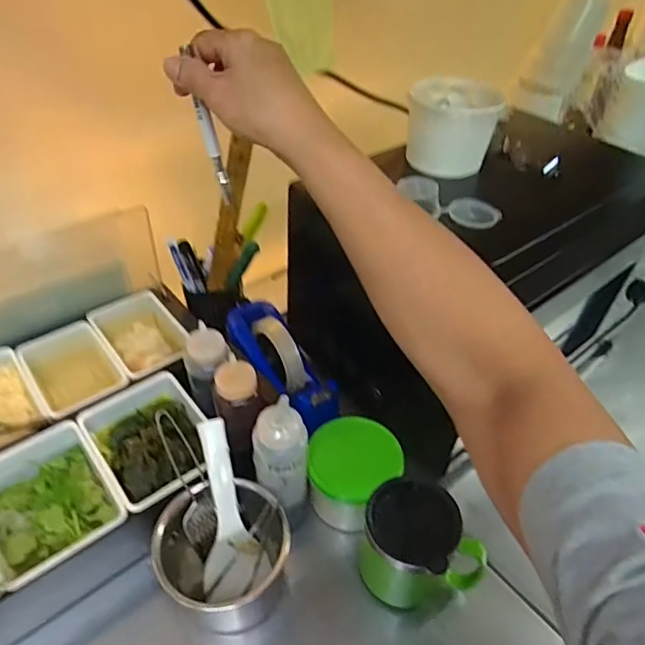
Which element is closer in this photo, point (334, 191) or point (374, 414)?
point (334, 191)

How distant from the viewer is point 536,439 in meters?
0.265

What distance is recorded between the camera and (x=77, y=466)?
0.533 m

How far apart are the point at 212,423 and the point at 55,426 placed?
173 millimetres

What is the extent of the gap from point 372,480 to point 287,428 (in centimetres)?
13.7

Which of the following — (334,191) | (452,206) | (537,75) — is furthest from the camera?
(537,75)

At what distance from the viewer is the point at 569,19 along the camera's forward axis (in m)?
0.927

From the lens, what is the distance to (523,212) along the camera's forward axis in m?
0.659

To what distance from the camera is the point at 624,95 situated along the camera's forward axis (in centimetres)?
104.9

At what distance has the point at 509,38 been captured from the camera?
959 millimetres

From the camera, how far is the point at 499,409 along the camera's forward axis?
0.288m

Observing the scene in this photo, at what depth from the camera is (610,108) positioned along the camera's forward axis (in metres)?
1.061

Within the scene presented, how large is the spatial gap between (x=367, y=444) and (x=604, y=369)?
16.80 inches

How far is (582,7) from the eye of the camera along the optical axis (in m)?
0.906

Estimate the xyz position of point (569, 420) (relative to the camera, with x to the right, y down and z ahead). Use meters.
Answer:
(0.126, 0.050, 0.265)

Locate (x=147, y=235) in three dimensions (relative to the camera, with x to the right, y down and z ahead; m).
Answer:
(-0.236, -0.116, 0.697)

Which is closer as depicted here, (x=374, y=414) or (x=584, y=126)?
(x=374, y=414)

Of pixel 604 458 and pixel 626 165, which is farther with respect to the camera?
pixel 626 165

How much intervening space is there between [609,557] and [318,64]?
1.675 feet

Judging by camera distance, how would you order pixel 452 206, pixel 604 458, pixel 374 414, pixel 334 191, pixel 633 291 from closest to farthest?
pixel 604 458, pixel 334 191, pixel 452 206, pixel 374 414, pixel 633 291

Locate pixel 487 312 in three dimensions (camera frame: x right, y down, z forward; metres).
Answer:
(0.096, -0.006, 0.302)

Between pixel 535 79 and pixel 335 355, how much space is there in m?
0.727

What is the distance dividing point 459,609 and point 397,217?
0.390 meters
